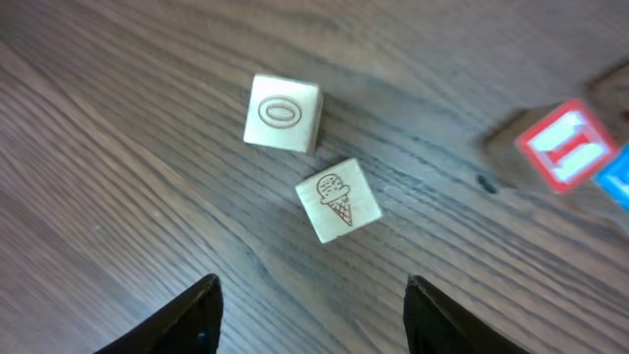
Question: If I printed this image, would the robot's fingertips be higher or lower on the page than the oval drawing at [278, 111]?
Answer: The robot's fingertips are lower in the image.

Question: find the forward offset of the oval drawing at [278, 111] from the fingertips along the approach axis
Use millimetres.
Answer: Around 68 millimetres forward.

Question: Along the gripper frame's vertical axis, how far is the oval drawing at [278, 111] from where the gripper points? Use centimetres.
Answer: You'd move 3.8 centimetres up.

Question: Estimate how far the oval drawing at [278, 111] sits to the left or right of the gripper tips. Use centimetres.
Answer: Around 1.5 centimetres left.

